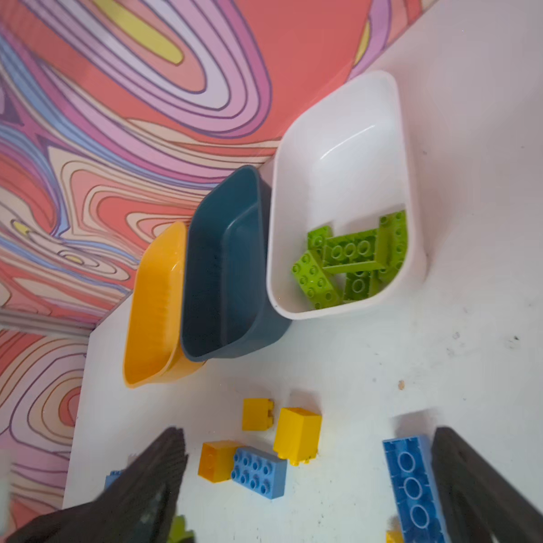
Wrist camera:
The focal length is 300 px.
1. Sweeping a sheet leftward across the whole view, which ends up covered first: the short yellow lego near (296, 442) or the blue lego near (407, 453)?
the blue lego
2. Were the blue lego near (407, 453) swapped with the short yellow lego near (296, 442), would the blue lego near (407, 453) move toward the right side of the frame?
no
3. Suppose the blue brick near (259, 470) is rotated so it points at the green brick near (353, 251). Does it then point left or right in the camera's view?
right
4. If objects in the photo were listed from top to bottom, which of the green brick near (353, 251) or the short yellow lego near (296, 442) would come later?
the short yellow lego
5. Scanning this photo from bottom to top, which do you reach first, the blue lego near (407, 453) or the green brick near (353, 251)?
the blue lego
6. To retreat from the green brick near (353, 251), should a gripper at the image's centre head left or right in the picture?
left
